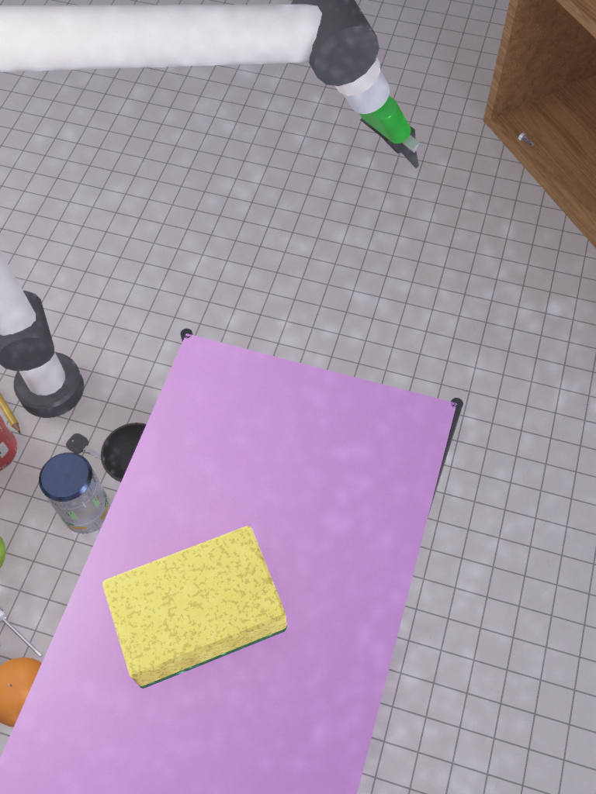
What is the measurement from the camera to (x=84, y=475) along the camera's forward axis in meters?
1.088

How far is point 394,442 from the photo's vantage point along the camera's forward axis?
60.9cm

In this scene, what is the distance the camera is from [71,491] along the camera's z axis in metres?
1.079

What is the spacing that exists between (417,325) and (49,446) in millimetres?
565

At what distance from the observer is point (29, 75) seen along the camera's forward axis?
1.603m

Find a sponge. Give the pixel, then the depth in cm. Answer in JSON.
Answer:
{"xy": [194, 606], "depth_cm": 52.3}

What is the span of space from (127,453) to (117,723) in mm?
728

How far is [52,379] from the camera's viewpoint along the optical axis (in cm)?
122.1

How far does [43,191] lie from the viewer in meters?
1.469

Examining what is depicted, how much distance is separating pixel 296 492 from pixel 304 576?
0.058 m

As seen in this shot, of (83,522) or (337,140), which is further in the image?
(337,140)

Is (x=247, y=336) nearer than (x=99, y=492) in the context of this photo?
No

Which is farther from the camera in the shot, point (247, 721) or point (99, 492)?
point (99, 492)

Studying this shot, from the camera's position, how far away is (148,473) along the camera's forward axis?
0.601 meters

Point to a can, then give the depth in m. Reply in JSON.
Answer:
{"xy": [74, 492], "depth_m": 1.077}

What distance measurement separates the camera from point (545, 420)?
1250mm

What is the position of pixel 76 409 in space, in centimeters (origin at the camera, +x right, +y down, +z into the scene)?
(-31.8, 1.7, 127.2)

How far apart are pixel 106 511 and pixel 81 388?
198mm

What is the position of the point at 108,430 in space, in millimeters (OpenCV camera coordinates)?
(-269, 48, 1254)
